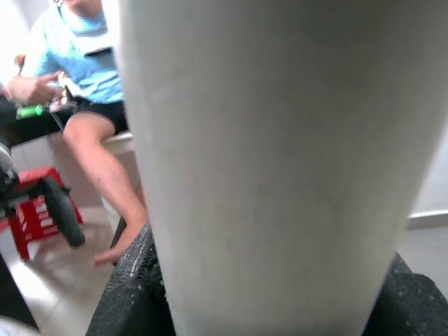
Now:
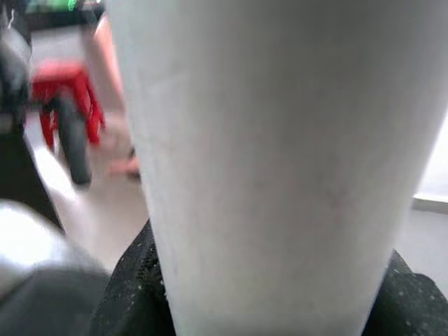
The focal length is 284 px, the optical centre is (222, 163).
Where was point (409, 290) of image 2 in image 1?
on the gripper
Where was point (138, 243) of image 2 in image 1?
on the gripper
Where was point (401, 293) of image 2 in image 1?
on the gripper
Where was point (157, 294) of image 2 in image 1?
on the gripper
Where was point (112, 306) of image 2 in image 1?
on the gripper
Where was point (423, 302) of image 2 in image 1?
on the gripper
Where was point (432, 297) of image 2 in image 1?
on the gripper
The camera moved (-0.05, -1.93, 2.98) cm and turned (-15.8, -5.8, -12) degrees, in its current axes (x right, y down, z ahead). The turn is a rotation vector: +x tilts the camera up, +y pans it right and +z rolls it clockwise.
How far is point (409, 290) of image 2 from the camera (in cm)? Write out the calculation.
In image 1: it moves with the camera, so can't triangulate
Estimated depth ≈ 6.1 cm
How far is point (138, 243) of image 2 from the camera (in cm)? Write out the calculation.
In image 1: it moves with the camera, so can't triangulate
Estimated depth ≈ 7.1 cm
